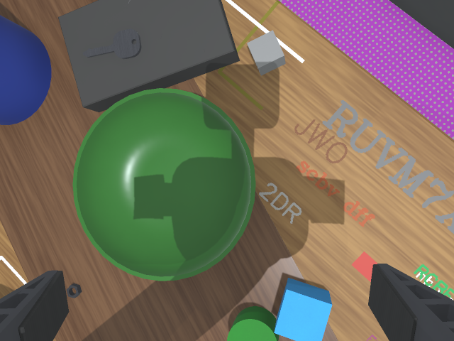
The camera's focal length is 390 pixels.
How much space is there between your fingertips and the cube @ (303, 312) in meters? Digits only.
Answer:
0.154
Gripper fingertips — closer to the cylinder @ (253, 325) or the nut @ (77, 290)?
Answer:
cylinder
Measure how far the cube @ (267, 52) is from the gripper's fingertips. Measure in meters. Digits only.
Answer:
0.195
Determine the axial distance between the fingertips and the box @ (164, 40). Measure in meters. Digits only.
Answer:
0.192
